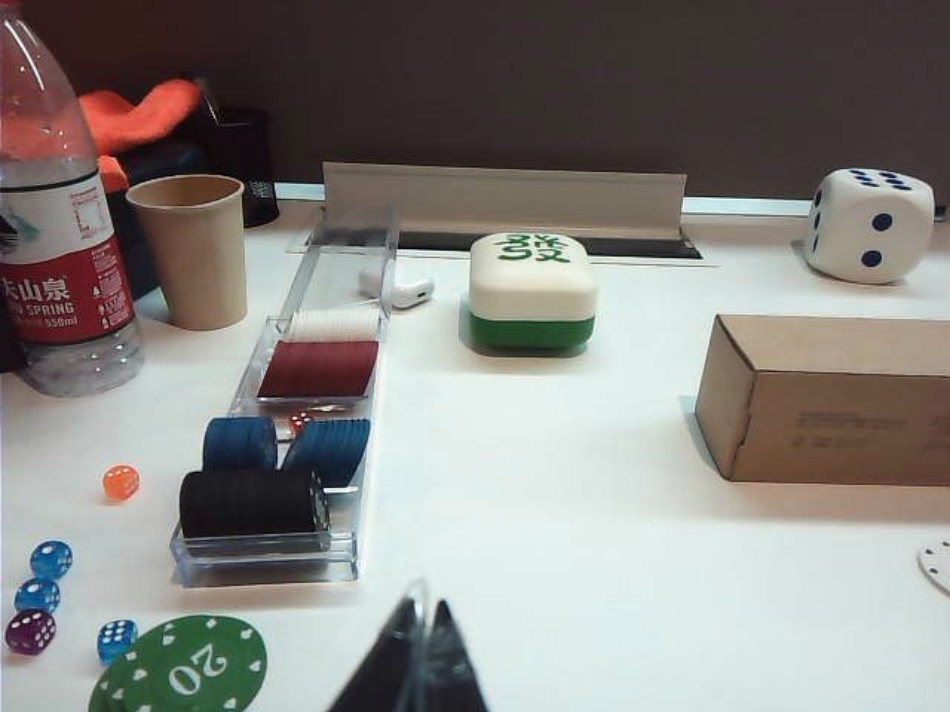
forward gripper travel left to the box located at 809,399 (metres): 0.213
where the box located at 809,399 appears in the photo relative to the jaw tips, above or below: above
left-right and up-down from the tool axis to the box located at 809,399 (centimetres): 16.3 right; 9.7 down
